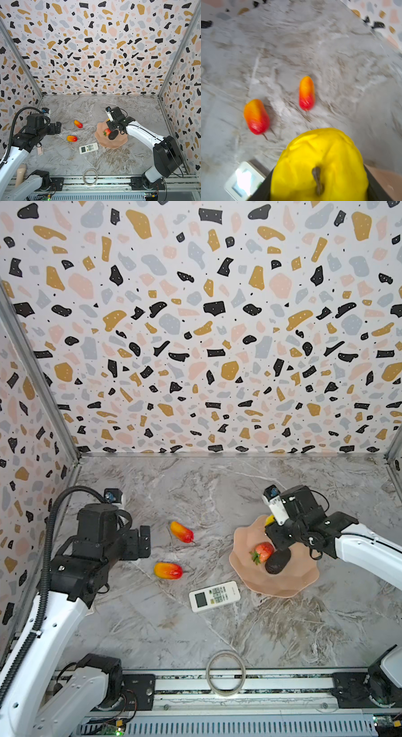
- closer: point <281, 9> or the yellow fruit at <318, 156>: the yellow fruit at <318, 156>
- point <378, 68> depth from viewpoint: 32.5 centimeters
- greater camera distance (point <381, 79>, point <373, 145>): point <381, 79>
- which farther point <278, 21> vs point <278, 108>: point <278, 21>
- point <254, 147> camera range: 28.4 centimeters
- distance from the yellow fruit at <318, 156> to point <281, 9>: 51.6 centimeters
